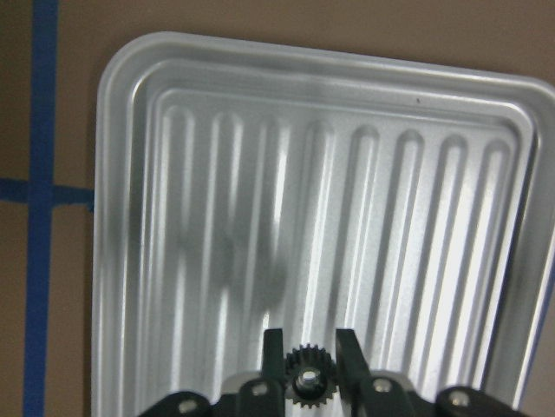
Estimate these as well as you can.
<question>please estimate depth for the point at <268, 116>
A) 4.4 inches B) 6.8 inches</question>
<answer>B)</answer>
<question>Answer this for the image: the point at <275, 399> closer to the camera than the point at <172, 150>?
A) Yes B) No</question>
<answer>A)</answer>
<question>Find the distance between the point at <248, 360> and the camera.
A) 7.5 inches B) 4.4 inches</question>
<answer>A)</answer>
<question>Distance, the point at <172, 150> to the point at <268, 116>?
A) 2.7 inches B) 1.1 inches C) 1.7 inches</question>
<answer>C)</answer>
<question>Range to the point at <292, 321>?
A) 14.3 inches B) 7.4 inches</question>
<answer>B)</answer>
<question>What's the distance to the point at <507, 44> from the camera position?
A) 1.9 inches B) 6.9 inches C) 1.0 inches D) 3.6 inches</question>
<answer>B)</answer>
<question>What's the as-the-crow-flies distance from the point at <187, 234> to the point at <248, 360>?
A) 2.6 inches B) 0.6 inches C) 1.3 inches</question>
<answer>A)</answer>
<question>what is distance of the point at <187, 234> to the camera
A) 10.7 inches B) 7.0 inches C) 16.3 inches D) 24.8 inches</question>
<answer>B)</answer>
